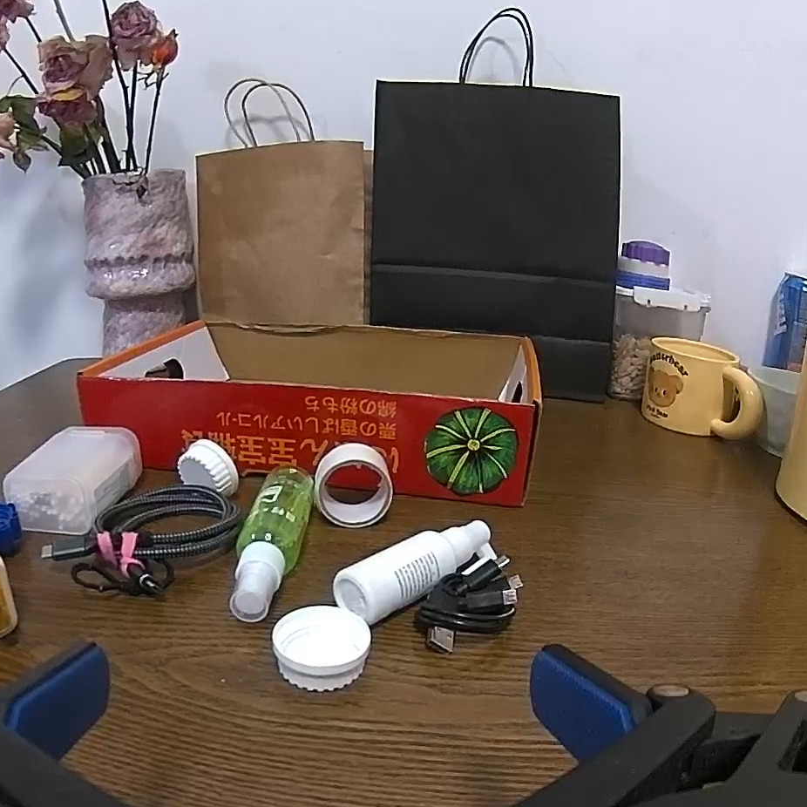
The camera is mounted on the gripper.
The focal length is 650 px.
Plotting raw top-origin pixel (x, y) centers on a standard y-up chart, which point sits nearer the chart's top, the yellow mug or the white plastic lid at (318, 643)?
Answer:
The white plastic lid.
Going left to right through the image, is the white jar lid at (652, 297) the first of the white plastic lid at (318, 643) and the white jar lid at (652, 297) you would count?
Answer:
No.
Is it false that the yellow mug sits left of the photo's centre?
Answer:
Yes.
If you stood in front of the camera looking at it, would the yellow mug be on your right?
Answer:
No.
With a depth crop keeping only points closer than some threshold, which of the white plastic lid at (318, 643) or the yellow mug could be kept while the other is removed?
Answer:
The white plastic lid.
